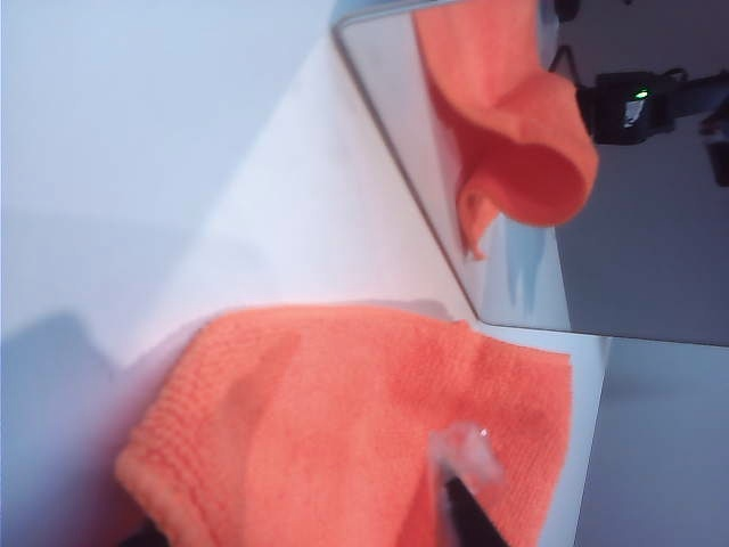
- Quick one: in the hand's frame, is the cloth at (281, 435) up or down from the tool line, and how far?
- down 2.4 cm
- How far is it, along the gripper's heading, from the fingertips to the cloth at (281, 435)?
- roughly 3.4 cm
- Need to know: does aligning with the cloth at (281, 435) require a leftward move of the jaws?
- yes
